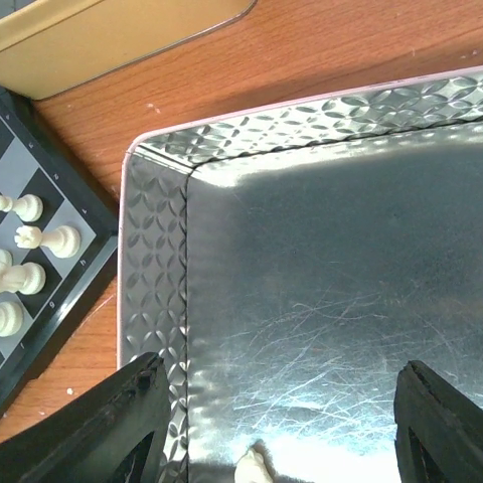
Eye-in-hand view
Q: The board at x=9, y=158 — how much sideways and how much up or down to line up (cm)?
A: 17.1 centimeters to the left, then 0.6 centimeters up
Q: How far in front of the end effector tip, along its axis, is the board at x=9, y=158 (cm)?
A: 16.5 centimeters
